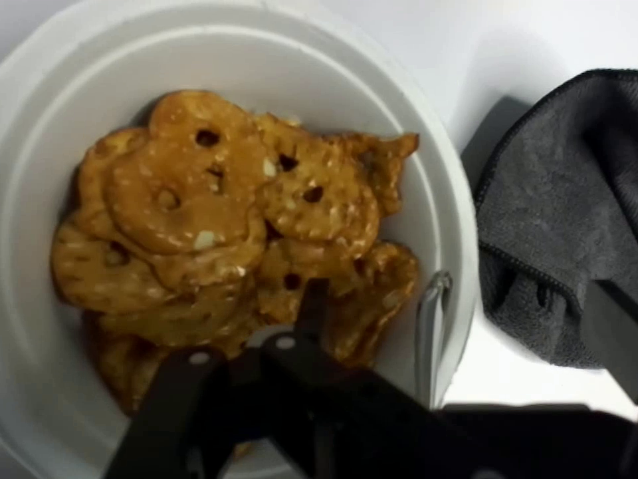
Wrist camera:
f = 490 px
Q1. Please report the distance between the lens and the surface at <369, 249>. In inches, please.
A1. Roughly 7.2 inches from the viewpoint.

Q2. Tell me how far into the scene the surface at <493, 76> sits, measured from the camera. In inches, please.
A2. It's about 10.9 inches away.

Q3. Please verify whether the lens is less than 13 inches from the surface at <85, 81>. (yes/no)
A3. yes

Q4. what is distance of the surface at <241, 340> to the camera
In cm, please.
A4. 16.4 centimetres from the camera.

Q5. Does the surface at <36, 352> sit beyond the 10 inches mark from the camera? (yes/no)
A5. no

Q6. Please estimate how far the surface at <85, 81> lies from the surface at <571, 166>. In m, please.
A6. I'd say 0.245 metres.

